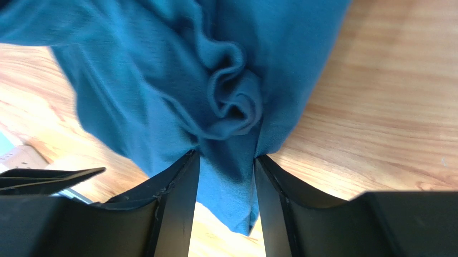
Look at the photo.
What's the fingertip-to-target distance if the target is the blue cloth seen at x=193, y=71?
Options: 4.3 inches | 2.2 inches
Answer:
2.2 inches
